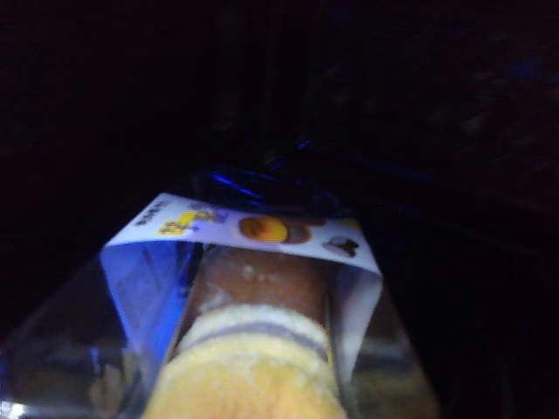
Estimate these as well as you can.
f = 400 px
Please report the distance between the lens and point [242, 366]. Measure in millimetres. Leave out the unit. 78
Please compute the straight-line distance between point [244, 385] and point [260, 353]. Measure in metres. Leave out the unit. 0.010
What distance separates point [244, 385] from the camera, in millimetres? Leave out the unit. 73
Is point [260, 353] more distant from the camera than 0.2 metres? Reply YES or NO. NO
